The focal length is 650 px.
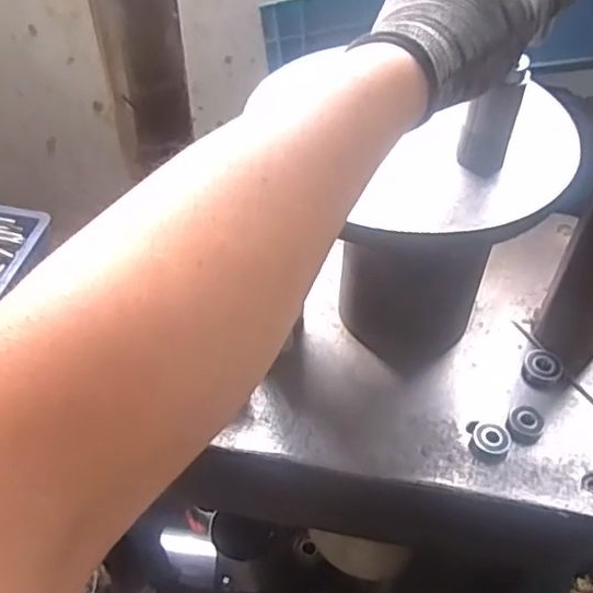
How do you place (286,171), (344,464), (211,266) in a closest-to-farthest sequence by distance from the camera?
(211,266), (286,171), (344,464)

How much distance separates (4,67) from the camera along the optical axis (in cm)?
118.7

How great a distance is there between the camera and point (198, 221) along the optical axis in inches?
8.97

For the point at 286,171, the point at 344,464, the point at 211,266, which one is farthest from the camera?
the point at 344,464

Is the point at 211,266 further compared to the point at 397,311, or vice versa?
the point at 397,311

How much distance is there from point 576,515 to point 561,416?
93 mm

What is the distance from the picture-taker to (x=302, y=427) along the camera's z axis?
0.571 m

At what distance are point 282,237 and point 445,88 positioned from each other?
0.470ft

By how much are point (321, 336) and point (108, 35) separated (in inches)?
12.79

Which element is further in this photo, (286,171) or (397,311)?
(397,311)

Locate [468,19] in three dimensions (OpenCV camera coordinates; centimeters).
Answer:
(8.8, -14.2, 33.4)

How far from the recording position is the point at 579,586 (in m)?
0.647

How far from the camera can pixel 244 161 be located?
254 millimetres

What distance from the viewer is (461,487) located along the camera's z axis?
0.531 metres

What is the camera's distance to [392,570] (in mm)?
831

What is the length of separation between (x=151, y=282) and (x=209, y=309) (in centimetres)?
2.3

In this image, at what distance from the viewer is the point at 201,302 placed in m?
0.217

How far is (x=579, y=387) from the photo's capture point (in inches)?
23.68

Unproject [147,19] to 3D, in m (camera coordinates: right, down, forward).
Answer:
(-0.106, -0.197, 0.461)

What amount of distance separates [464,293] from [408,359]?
0.082 meters

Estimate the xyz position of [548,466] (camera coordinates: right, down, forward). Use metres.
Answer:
(0.212, 0.143, 0.546)

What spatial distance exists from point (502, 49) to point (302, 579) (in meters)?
0.736

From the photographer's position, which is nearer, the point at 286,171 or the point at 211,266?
the point at 211,266
